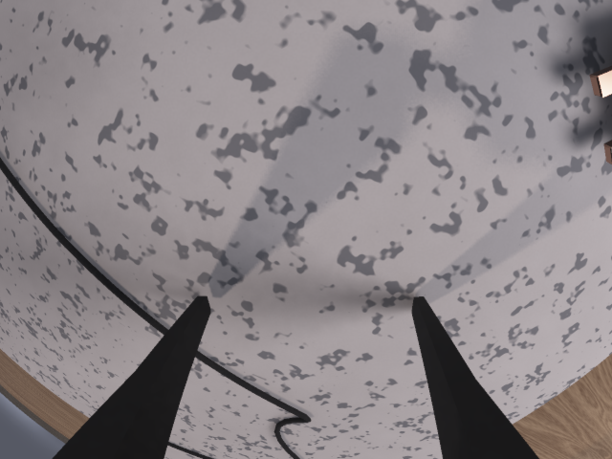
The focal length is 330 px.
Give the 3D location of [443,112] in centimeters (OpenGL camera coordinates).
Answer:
(3.6, 3.2, -7.9)

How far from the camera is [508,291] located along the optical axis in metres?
0.10

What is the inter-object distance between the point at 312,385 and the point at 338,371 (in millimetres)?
17

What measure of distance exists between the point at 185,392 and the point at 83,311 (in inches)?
2.70

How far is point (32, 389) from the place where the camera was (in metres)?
0.23

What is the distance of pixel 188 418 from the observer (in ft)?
0.57

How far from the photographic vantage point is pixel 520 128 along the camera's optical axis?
77mm

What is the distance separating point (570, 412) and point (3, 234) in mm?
366

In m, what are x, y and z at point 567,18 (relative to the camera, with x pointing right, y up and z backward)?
(0.072, 0.061, -0.058)

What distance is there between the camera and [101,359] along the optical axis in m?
0.16

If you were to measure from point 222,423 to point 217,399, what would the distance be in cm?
2.9

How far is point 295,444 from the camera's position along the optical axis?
0.566 ft

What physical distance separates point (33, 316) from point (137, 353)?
84 millimetres

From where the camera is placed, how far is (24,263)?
0.13m

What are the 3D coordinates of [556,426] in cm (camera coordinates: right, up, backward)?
(17.8, -14.6, -16.0)

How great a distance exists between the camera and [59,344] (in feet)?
0.52

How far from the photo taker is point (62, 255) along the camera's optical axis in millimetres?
121
